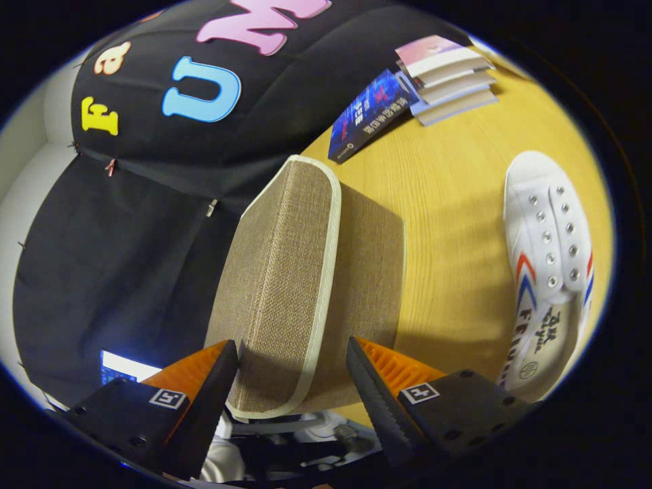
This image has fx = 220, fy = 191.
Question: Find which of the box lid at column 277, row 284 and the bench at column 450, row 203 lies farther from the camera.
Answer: the bench

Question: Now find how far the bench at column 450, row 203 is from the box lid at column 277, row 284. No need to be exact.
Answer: 228 millimeters

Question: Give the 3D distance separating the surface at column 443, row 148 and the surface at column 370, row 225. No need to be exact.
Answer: 194 millimeters

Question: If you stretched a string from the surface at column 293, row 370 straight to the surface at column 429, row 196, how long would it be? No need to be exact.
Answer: 276 millimeters

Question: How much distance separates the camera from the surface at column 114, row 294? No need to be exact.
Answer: 624 millimeters

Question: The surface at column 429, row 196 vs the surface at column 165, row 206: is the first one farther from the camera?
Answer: nope

